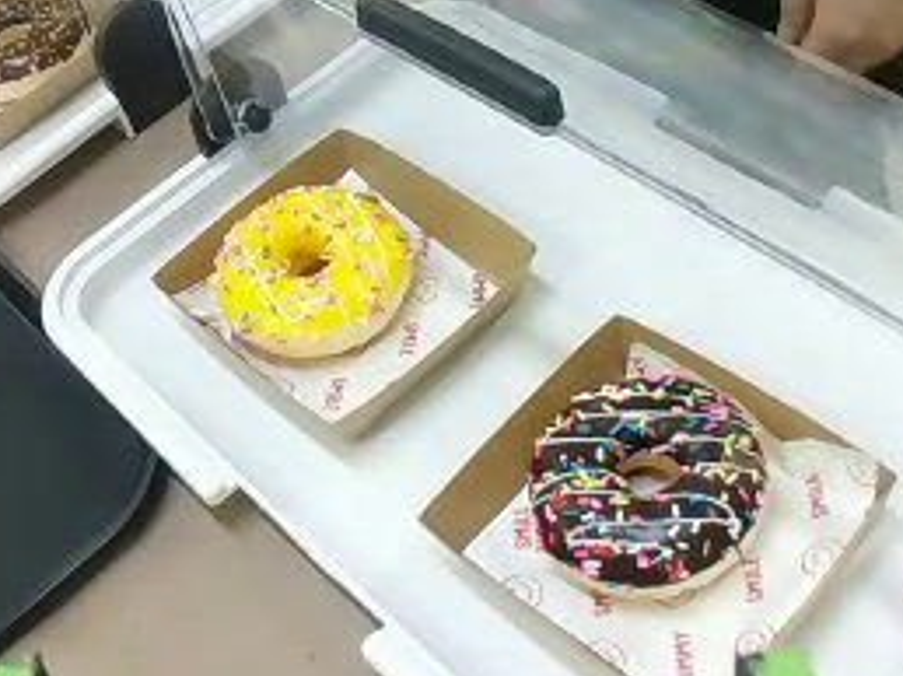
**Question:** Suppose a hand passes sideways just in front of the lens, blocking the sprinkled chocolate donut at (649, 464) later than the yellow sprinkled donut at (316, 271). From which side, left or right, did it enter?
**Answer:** left

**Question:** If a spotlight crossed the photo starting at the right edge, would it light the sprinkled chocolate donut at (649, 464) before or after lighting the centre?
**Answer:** before

